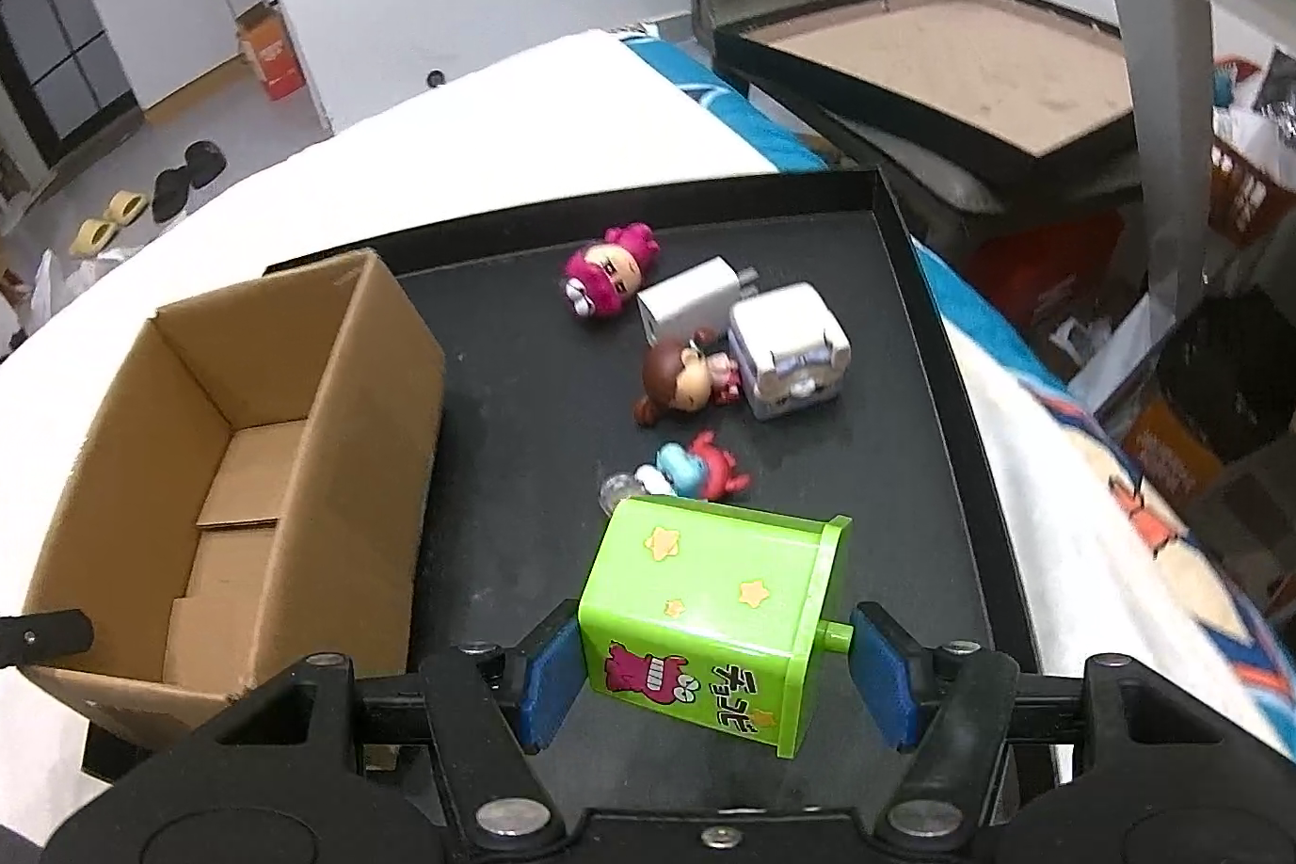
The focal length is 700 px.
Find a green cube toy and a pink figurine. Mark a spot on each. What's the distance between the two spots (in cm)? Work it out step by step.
Green cube toy: pixel (709, 608), depth ≈ 12.5 cm
Pink figurine: pixel (604, 273), depth ≈ 35.2 cm
Offset across the image ≈ 13.2 cm
Depth offset = 35.2 - 12.5 = 22.7 cm
Straight-line distance = sqrt(offset across the image^2 + depth offset^2) = sqrt(13.2^2 + 22.7^2) = 26.3 cm
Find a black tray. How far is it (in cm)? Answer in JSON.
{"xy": [541, 388], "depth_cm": 35.3}
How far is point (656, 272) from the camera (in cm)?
39.3
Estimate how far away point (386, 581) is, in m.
0.241
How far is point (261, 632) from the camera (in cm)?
16.5
